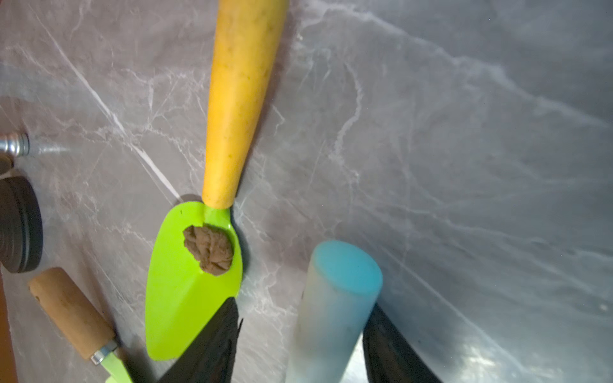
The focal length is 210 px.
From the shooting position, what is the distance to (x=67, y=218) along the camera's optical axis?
0.736 feet

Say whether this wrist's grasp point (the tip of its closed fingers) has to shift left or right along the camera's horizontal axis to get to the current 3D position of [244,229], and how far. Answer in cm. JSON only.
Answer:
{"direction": "left", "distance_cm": 3.3}

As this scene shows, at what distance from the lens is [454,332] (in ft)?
0.274

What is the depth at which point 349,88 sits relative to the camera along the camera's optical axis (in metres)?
0.096

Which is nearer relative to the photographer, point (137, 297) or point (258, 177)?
point (258, 177)

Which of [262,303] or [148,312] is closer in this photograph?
[262,303]

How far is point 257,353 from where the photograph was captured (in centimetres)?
12.7

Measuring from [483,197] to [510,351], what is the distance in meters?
0.053

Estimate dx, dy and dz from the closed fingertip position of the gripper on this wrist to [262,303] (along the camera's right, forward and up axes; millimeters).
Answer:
(-22, 28, -12)

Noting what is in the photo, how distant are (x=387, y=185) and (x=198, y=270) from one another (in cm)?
12.4

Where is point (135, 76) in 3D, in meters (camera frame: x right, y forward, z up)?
(-0.123, 0.161, 0.078)

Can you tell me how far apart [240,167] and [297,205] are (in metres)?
0.034

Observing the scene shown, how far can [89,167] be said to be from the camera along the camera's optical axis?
0.198 m

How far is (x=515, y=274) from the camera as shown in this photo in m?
0.075

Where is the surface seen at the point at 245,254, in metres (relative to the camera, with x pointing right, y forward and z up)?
(-0.032, 0.126, -0.037)

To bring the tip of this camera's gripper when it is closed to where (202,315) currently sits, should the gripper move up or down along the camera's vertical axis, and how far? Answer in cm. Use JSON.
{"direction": "down", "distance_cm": 2.3}

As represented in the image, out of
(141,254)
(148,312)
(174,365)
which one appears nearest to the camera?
(174,365)

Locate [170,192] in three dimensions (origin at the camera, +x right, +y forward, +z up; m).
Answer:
(-0.091, 0.152, -0.003)

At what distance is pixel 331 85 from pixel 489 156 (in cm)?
6.7

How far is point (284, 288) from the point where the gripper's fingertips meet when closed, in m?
0.023

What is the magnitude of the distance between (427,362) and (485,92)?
0.100m

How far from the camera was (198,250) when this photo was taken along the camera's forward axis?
4.79 inches

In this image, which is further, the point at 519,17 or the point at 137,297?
the point at 137,297

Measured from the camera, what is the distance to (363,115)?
94mm

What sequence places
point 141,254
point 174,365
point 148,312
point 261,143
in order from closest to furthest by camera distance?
point 174,365, point 261,143, point 148,312, point 141,254

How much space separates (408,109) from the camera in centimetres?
8.6

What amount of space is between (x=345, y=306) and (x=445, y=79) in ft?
0.276
